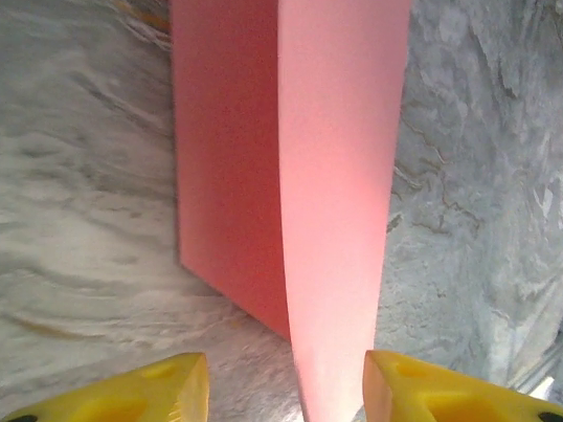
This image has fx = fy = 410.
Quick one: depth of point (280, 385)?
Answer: About 16.6 centimeters
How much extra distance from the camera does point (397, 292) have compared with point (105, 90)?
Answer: About 11.8 centimeters
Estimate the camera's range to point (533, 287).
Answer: About 39.0 centimeters
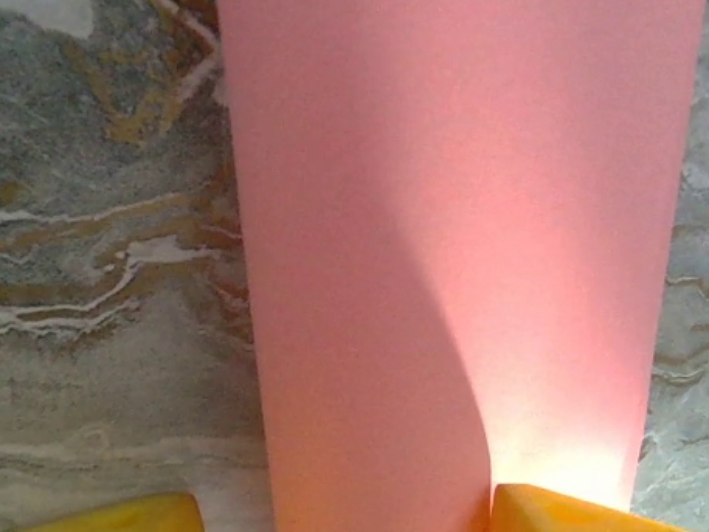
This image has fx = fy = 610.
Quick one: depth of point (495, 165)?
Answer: About 8.5 centimeters
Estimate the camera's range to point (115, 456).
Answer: About 8.1 centimeters
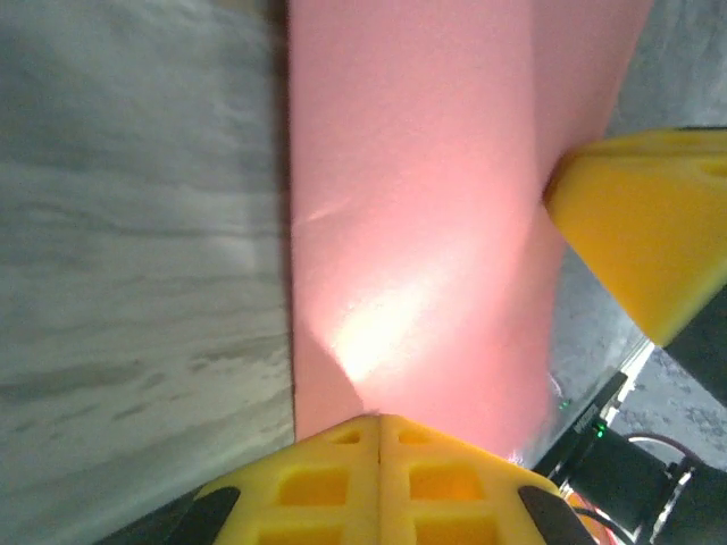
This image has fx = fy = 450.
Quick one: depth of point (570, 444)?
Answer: About 35.4 centimeters
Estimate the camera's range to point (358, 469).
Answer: About 6.8 centimeters
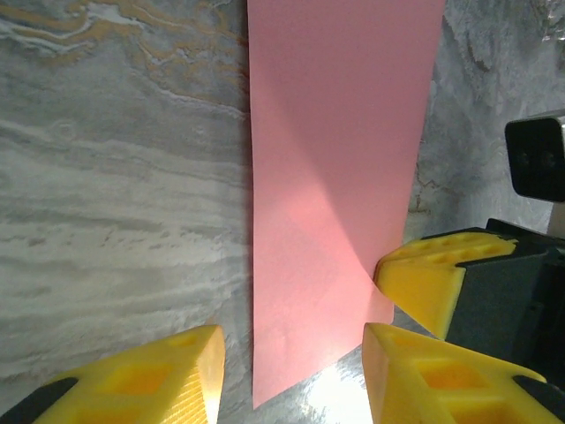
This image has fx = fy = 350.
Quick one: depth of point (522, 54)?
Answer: About 23.0 centimeters
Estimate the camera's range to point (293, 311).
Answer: About 14.4 centimeters
